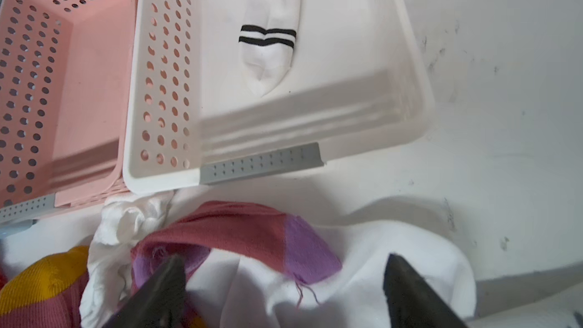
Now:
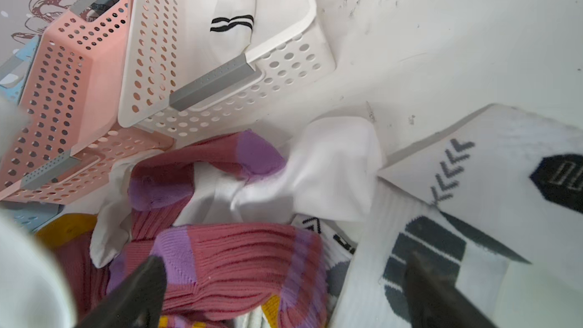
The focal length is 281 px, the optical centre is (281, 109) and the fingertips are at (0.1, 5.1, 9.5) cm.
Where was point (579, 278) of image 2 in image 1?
out of view
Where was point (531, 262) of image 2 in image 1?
out of view
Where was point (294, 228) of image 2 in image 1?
out of view
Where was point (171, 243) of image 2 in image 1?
out of view
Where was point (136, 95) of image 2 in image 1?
[145, 133]
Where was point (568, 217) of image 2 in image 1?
out of view
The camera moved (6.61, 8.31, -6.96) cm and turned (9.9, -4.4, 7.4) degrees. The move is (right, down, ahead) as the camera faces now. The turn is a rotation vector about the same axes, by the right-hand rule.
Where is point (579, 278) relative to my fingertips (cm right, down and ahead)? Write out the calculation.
Same point in image 1: out of view, so can't triangulate
Depth by eye ≈ 13.2 cm
Right of the camera ≈ 14.0 cm
Down from the camera ≈ 7.5 cm
Offset = (right, down, depth) - fingertips = (14.0, 7.5, 13.2) - (0.1, 5.1, 9.5) = (13.9, 2.4, 3.7) cm
If I closed now, would that point be between the fingertips? no
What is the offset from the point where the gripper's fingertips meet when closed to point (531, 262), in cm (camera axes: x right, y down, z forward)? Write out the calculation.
Same point in image 1: out of view, so can't triangulate
Depth by eye ≈ 14.0 cm
Right of the camera ≈ 12.5 cm
Down from the camera ≈ 7.1 cm
Offset = (right, down, depth) - fingertips = (12.5, 7.1, 14.0) - (0.1, 5.1, 9.5) = (12.4, 2.0, 4.5) cm
If I closed now, would that point be between the fingertips? no
